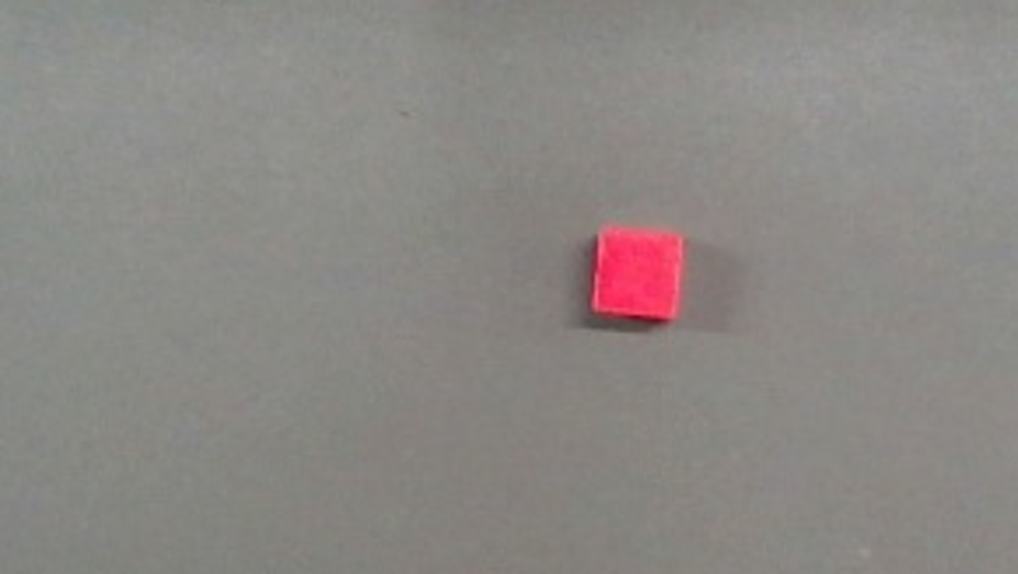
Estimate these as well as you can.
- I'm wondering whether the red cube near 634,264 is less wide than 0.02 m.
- No
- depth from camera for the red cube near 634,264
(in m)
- About 0.590 m
